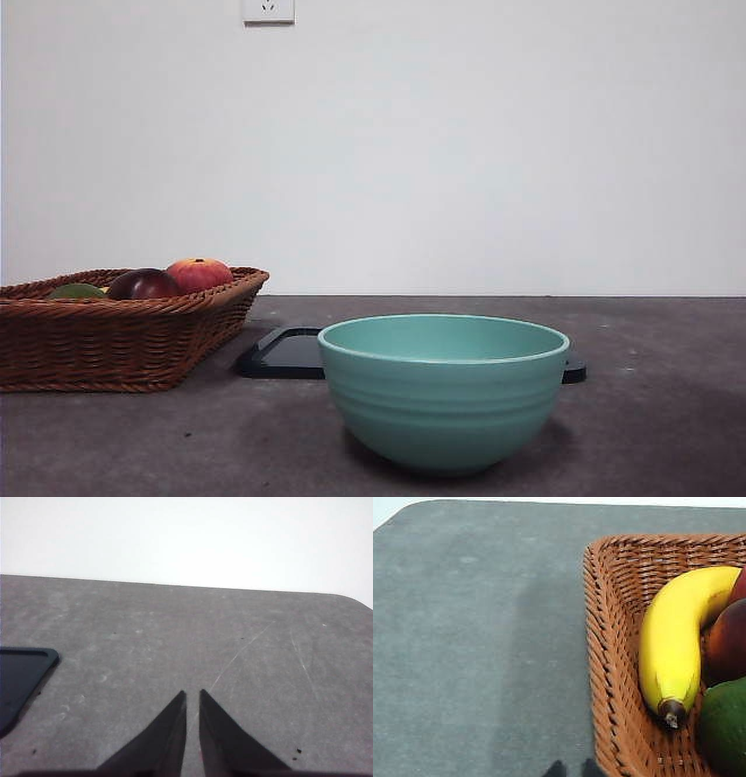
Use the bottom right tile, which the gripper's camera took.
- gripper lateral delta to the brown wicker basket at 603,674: 0.5 inches to the right.
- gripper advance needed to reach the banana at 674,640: 7.3 inches.
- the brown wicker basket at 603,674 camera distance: 10.2 inches.
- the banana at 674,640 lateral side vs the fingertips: Right.
